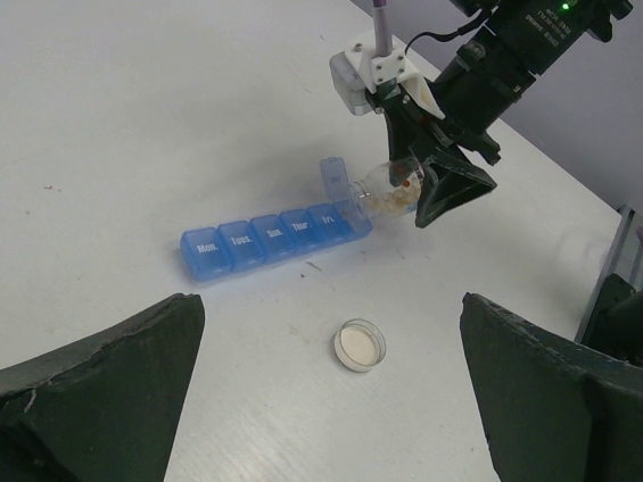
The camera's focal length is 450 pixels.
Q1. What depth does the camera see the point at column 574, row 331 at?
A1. around 0.462 m

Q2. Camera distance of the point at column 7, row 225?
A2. around 0.313 m

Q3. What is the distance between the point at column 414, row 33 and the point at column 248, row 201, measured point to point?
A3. around 0.538 m

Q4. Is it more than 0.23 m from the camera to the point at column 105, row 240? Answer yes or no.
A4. yes

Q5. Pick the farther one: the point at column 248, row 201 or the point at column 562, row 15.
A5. the point at column 248, row 201

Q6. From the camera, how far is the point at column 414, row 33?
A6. around 0.773 m

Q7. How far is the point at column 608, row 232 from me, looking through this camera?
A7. around 0.616 m

